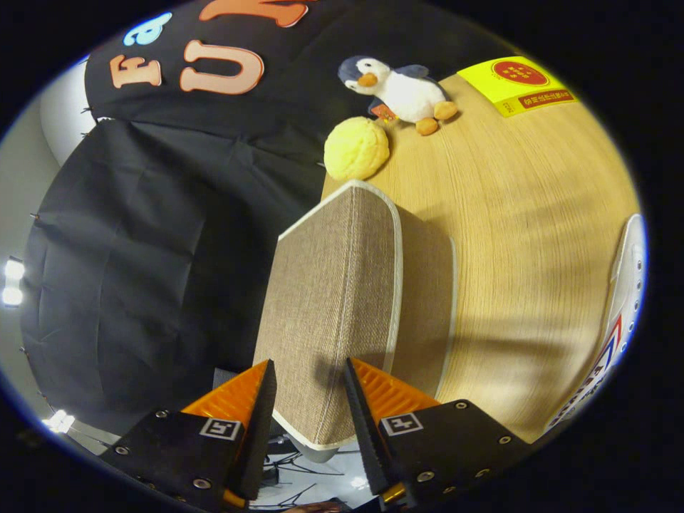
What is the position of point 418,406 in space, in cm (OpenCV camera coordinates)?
(3.8, 7.6, 8.1)

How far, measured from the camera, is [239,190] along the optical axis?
103.6 centimetres

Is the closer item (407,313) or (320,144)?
(407,313)

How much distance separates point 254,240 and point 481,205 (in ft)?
3.322

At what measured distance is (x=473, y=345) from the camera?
0.741 ft

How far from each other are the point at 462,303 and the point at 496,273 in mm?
60

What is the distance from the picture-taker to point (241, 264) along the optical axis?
1.017m

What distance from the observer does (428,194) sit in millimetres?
356

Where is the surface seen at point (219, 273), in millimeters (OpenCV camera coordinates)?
(-542, 87, 940)

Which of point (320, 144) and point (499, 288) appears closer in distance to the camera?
point (499, 288)

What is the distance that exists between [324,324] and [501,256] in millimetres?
222

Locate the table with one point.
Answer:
(518, 236)

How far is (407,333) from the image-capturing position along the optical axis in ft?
0.629

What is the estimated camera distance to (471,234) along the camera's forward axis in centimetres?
27.6

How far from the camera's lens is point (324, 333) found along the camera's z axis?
164 millimetres

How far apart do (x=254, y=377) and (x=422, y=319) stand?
0.164 m

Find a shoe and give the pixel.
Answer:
(615, 321)

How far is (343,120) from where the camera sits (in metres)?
0.788

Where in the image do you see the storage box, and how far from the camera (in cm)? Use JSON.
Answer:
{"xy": [333, 300], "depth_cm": 16.8}

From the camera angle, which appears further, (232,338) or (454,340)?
(232,338)
